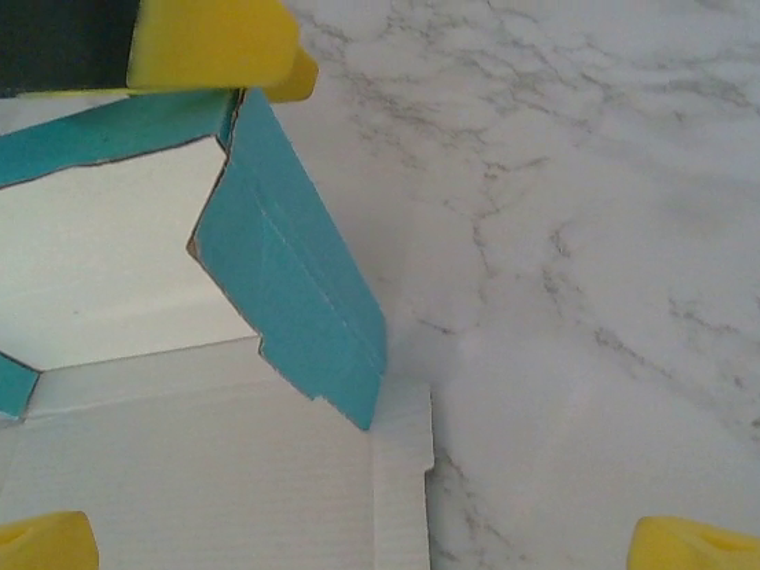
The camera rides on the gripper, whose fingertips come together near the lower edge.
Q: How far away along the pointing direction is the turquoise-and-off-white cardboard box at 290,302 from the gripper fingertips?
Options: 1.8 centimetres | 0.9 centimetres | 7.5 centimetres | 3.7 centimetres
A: 7.5 centimetres
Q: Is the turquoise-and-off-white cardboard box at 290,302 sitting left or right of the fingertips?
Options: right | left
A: left
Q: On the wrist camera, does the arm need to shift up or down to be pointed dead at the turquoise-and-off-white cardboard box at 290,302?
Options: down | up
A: up
